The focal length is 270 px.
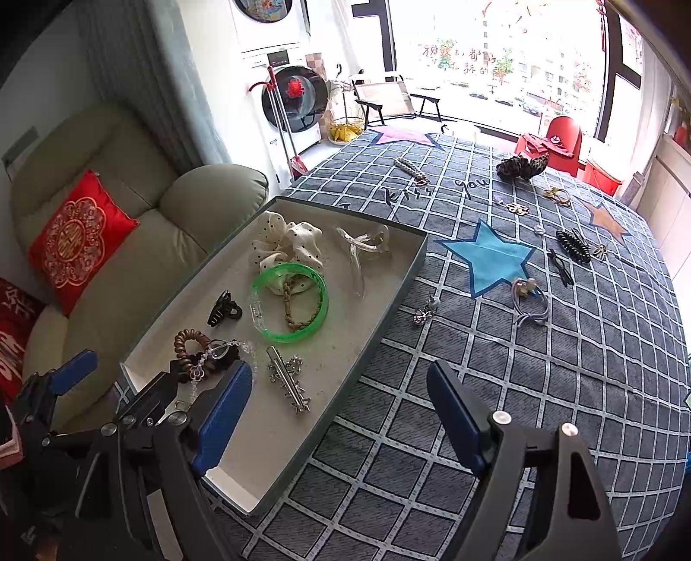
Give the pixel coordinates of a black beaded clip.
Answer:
(572,246)

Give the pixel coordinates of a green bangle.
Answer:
(290, 302)

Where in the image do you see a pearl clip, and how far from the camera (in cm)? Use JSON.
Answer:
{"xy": [410, 168], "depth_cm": 40.3}

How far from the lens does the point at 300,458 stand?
15.7 centimetres

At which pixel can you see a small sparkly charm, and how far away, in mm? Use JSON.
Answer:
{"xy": [426, 311], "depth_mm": 241}

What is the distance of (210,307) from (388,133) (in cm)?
54.7

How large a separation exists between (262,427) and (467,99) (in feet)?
7.653

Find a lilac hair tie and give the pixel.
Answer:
(531,302)

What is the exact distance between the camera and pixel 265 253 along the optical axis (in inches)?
10.89

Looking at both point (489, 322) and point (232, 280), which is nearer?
point (489, 322)

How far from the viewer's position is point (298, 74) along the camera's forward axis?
4.143 ft

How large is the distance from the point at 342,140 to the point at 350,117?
0.721ft

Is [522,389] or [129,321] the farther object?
[129,321]

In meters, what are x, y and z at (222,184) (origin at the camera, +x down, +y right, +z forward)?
(-0.278, -0.289, 0.580)

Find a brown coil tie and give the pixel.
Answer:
(188, 343)

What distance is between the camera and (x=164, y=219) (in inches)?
25.17

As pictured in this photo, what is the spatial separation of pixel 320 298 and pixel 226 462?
173 mm

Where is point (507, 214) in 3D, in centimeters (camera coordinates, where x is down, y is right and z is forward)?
(-11.6, 24.4, 31.5)

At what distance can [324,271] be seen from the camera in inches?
11.13

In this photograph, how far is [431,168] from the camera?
0.409m

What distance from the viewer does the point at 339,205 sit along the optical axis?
36.5 centimetres

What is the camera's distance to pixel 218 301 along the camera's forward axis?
25.9 centimetres

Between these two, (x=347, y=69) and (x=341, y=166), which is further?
(x=347, y=69)
